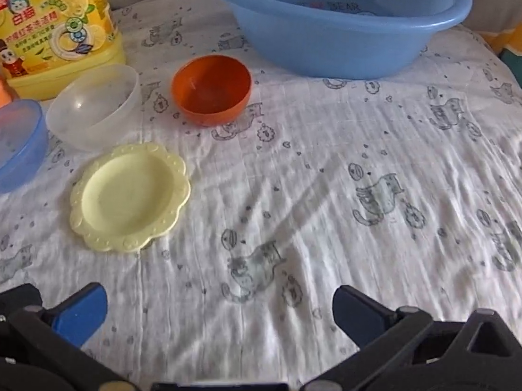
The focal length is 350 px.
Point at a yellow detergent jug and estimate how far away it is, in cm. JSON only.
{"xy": [40, 0], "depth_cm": 26.1}
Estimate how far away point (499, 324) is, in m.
0.07
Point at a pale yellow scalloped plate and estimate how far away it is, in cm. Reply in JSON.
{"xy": [130, 196], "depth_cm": 26.3}
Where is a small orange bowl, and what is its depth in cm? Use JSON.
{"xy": [210, 87], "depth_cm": 29.4}
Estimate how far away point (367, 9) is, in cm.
35.0
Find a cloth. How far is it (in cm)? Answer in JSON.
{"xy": [395, 198], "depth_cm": 22.5}
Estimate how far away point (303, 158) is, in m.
0.26
